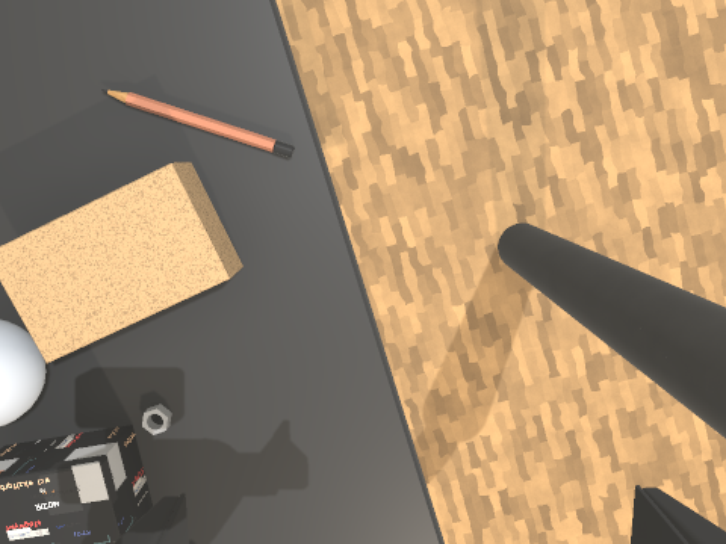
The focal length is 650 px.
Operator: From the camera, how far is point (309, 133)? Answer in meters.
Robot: Depth: 0.397 meters.
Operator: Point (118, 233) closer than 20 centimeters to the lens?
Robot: No.
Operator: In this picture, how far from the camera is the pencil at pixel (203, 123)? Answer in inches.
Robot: Depth: 15.3 inches.
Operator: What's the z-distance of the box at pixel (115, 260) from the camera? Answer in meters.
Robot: 0.368 meters from the camera.
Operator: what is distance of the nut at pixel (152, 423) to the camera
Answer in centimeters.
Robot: 42.8 centimeters.
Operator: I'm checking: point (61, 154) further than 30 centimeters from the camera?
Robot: Yes.
